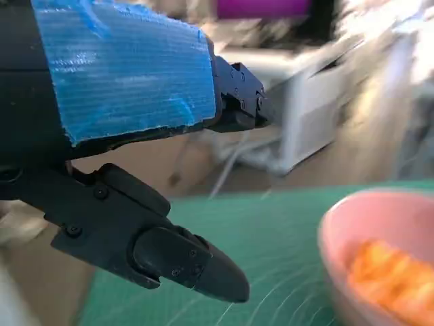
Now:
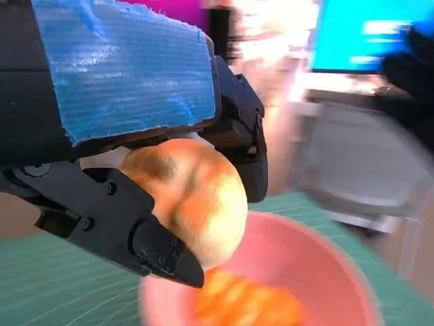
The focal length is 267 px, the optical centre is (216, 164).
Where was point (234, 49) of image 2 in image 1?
[337, 26]
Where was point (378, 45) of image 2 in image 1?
out of view
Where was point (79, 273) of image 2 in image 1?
[226, 234]
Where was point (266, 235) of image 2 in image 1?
[431, 219]
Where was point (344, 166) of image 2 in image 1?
out of view
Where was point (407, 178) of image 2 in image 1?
out of view
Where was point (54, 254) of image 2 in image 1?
[202, 216]
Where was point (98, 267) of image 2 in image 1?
[242, 232]
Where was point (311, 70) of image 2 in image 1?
out of view
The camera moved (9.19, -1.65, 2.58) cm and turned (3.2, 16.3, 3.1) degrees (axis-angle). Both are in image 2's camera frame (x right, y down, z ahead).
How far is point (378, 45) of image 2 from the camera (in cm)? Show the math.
In image 1: out of view, so can't triangulate
Depth ≈ 104.5 cm
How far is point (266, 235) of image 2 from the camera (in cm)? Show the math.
In image 1: (431, 219)
Lens distortion: small
Without the rotation = (431, 219) rotated by (-3.2, -16.3, -3.1) degrees = (331, 217)
Shift in x = 331 − 266 = 65 px
Pixels from centre = 331 − 216 = 115 px
Depth = (focal length × move right − pixels from centre × move ahead) / shift = (267 × 9.19 − 115 × 2.58) / 65 = (2453.73 − 296.7) / 65 = 2157.03 / 65 = 33.2 cm
